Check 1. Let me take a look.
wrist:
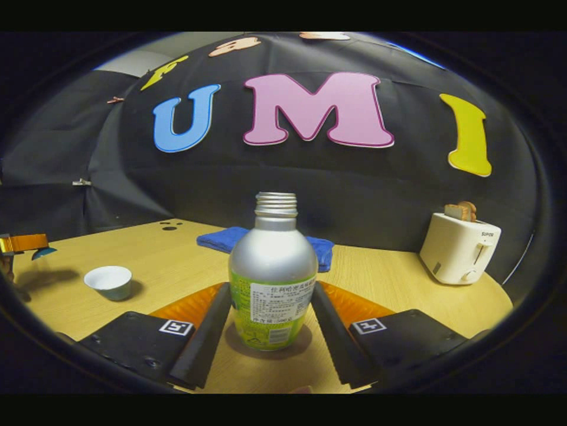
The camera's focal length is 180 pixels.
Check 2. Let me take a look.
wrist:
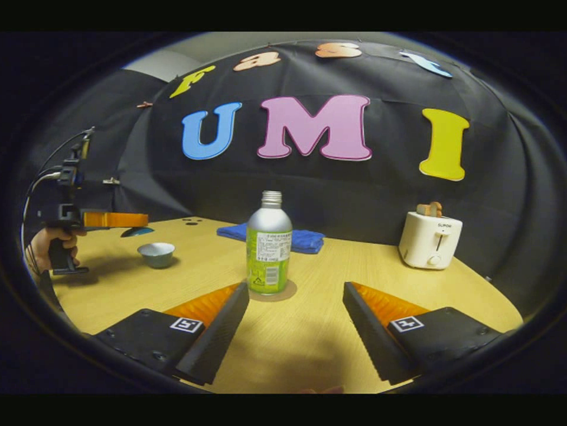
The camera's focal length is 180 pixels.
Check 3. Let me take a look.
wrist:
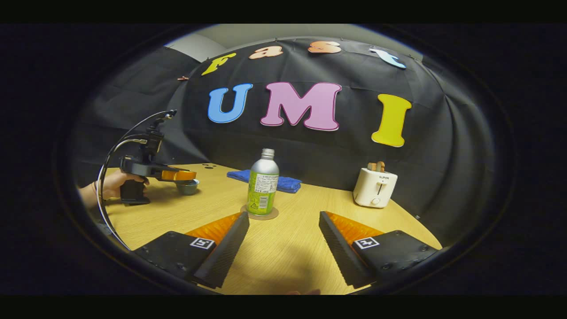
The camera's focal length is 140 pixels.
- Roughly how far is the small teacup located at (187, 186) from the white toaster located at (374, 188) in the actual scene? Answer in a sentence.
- In the real scene, the small teacup located at (187, 186) and the white toaster located at (374, 188) are separated by 0.587 m, point to point.
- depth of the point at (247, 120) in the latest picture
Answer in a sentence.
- The estimated depth of the point at (247, 120) in the latest picture from the camera is 0.657 m.
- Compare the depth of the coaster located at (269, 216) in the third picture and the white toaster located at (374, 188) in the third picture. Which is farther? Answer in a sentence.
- Out of the coaster located at (269, 216) in the third picture and the white toaster located at (374, 188) in the third picture, the one further from the camera is the white toaster.
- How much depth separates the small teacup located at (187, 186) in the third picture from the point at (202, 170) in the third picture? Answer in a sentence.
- The additional distance from the camera to the point at (202, 170) in the third picture, beyond the small teacup located at (187, 186) in the third picture, is 0.318 m.
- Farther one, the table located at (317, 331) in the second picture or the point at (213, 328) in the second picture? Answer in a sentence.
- Between the table located at (317, 331) in the second picture and the point at (213, 328) in the second picture, the more distant from the lens is the table located at (317, 331) in the second picture.
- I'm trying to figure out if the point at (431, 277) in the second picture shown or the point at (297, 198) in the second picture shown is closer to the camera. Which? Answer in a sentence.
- When the point at (431, 277) in the second picture shown and the point at (297, 198) in the second picture shown are compared by distance to the camera, the closer is the point at (431, 277) in the second picture shown.
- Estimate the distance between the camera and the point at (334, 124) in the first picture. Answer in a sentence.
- The distance from the camera to the point at (334, 124) in the first picture comes out to 0.362 m.
